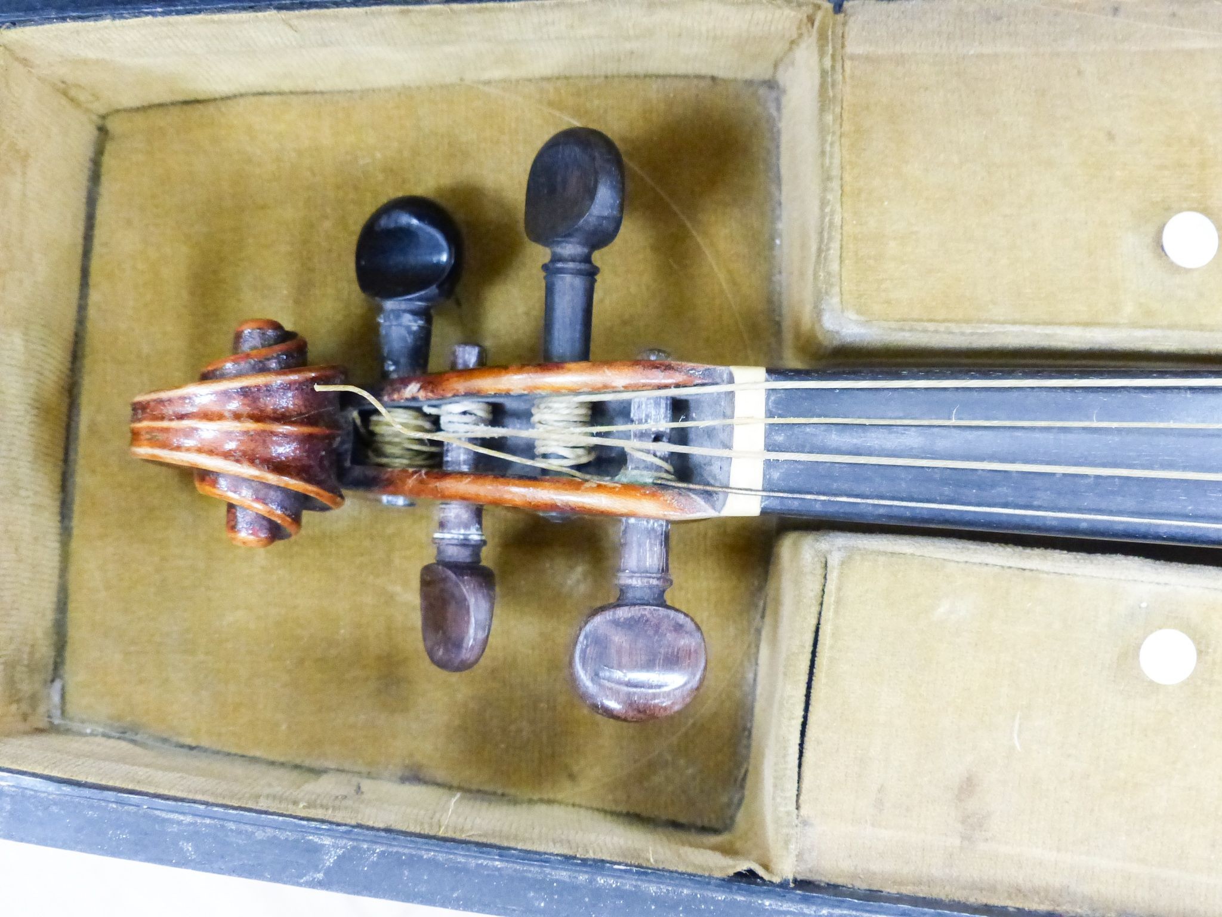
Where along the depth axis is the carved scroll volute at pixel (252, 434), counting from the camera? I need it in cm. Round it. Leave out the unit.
24
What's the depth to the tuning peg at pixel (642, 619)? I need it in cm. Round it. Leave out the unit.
24
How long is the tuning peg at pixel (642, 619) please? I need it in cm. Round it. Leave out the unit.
6
